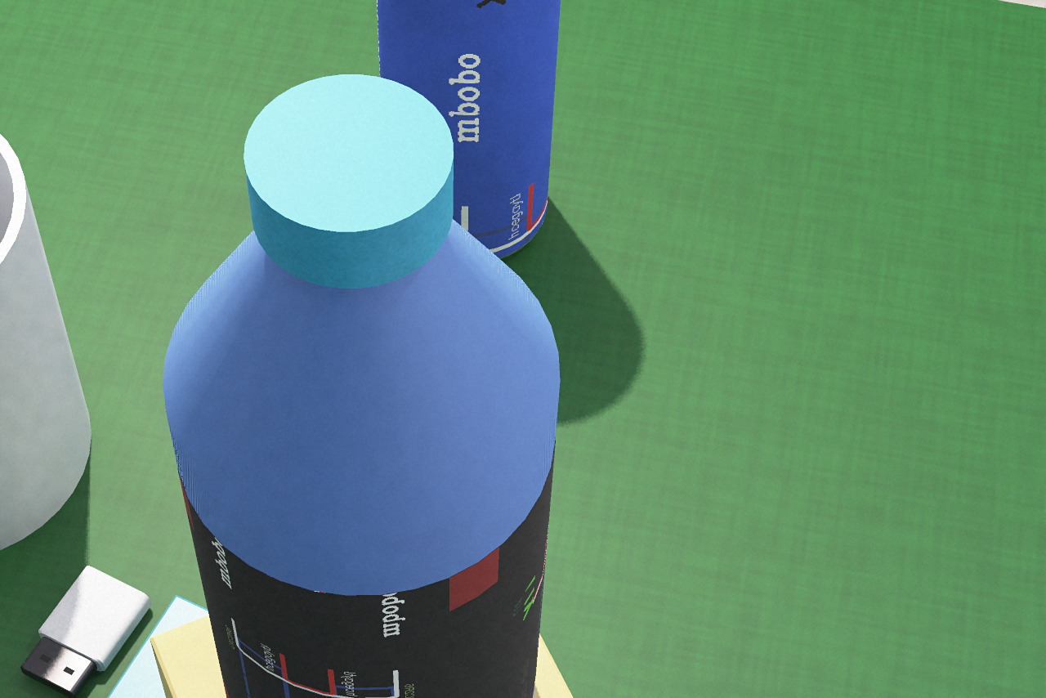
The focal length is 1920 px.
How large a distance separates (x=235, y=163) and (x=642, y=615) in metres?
0.21

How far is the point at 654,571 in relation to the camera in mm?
556

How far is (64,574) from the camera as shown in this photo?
0.55 meters

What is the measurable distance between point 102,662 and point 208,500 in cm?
23.3

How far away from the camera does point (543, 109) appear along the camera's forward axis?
22.59 inches

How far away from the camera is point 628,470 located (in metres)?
0.58

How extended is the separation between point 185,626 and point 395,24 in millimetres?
193

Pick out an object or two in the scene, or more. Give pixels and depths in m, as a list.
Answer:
- bottle (364, 418): 0.292 m

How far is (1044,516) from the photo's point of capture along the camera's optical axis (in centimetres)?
57.1

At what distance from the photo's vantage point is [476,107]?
0.56 m

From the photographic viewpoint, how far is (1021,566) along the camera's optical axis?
0.56 meters

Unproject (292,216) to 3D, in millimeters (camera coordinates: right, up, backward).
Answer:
(-32, 19, -269)

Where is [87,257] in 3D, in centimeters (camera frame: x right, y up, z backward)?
(-14.0, 2.9, -61.6)

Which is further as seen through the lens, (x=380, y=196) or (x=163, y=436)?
(x=163, y=436)

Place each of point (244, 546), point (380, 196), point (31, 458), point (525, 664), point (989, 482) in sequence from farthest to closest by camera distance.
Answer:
point (989, 482) → point (31, 458) → point (525, 664) → point (244, 546) → point (380, 196)

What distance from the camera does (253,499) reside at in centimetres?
30.2

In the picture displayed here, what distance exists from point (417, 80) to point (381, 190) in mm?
285

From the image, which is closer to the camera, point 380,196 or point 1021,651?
point 380,196
